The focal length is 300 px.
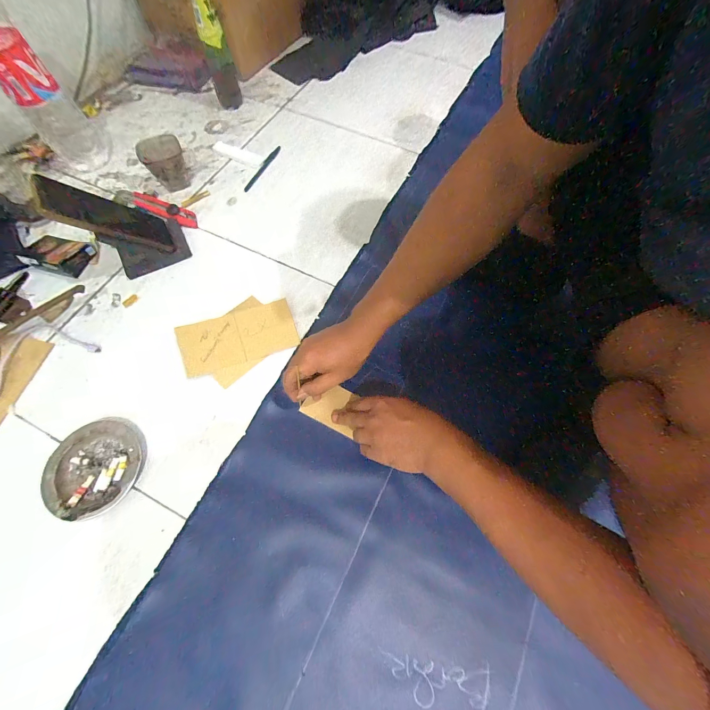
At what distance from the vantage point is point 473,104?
716 millimetres

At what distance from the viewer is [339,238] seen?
57.0cm

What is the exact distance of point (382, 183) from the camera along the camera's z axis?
0.628 meters

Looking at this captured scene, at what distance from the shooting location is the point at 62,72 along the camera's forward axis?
0.689 m

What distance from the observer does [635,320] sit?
24.5 cm

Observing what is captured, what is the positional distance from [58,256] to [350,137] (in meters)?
0.616

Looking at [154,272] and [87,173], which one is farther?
[87,173]

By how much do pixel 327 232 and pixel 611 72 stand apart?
0.436 m

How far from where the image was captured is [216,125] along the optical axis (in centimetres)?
67.2

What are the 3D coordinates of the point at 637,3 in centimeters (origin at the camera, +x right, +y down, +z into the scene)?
(16.6, -20.7, 17.7)

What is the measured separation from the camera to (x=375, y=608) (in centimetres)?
35.3

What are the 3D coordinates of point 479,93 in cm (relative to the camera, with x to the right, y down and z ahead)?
(30.2, -63.4, 72.9)

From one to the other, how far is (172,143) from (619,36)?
0.652 meters

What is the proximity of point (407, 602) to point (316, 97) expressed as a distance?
3.267 ft

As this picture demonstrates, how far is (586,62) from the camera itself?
203mm

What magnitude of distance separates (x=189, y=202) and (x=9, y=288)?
32.0 cm

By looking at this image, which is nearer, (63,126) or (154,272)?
(154,272)

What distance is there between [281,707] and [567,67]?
0.624 meters

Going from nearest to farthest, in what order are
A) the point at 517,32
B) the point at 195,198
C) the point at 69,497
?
the point at 517,32
the point at 69,497
the point at 195,198

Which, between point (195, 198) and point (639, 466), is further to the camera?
point (195, 198)

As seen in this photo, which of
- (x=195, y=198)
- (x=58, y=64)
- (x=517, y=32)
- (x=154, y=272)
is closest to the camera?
(x=517, y=32)

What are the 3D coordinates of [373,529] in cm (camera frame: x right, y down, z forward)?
(2.3, 22.1, 38.1)

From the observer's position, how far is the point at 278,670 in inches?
13.03
